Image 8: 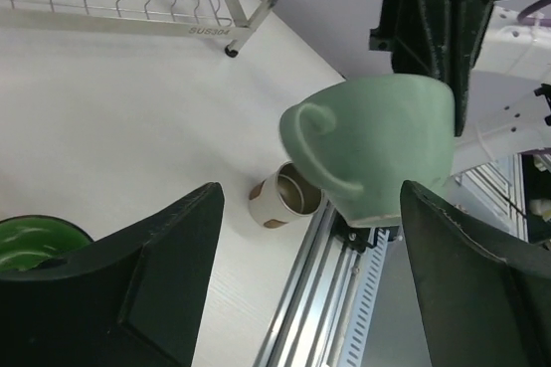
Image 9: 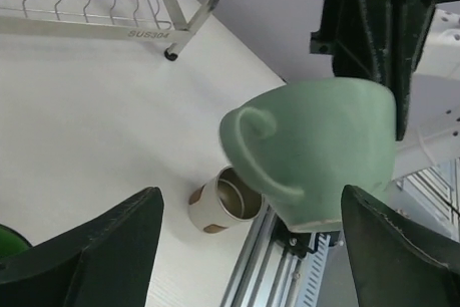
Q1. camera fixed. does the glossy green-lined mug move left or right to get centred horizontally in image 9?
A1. Left

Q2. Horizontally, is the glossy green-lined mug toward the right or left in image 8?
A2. Right

